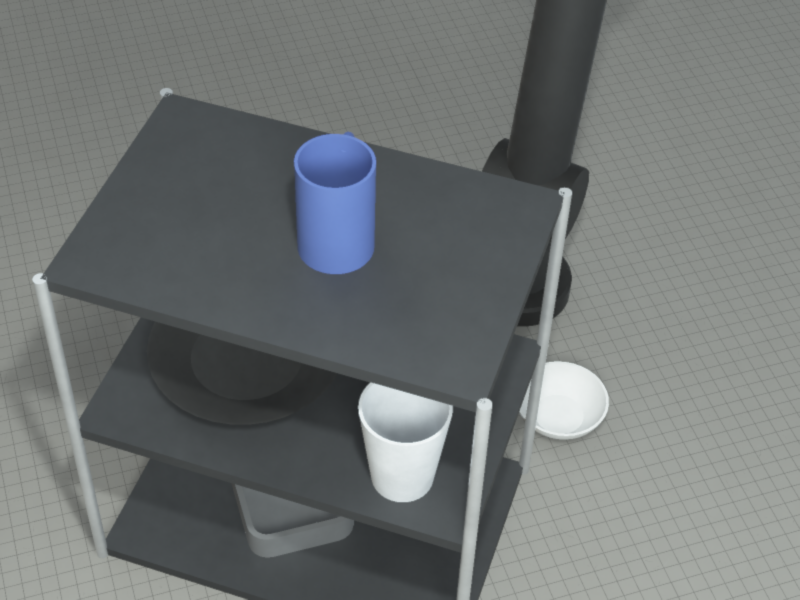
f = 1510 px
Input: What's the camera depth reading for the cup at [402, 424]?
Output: 149 cm.
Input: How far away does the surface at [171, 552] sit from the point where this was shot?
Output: 170 cm.
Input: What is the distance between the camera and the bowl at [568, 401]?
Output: 187 cm.
